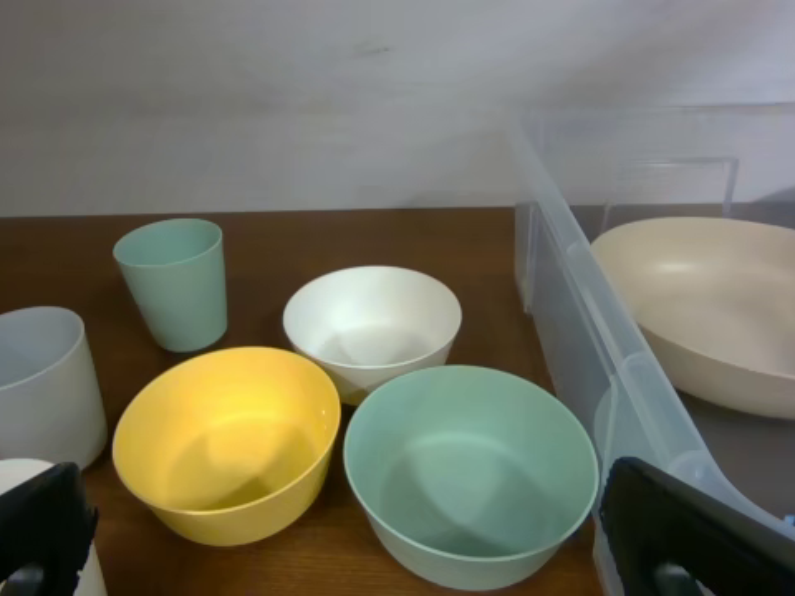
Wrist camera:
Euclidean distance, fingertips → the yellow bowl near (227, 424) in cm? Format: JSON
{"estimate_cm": 23.4}

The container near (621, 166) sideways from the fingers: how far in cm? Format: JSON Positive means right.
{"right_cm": 21.7}

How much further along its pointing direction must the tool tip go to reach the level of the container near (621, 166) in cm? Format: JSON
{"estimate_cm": 36.6}

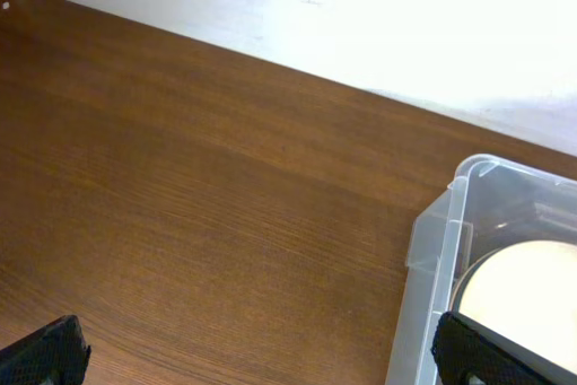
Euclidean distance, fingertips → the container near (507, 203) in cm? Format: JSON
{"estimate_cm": 38.2}

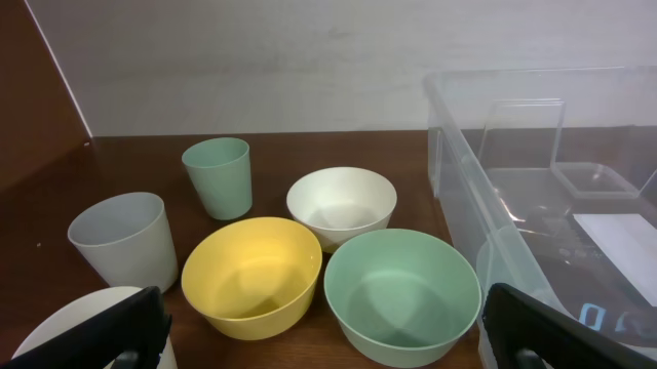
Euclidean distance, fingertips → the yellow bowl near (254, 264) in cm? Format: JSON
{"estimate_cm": 23.5}

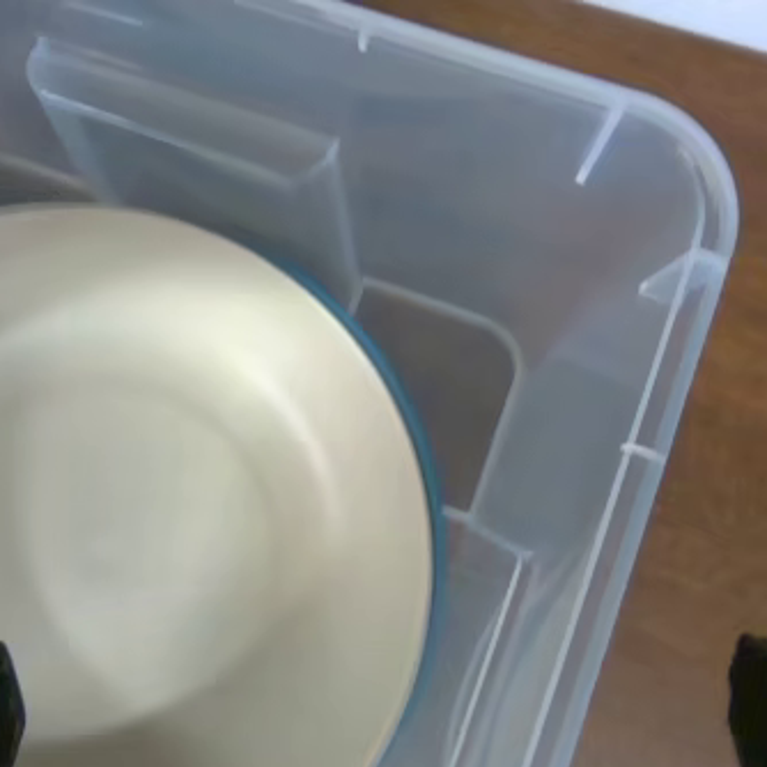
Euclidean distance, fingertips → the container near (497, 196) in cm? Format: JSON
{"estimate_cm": 14.6}

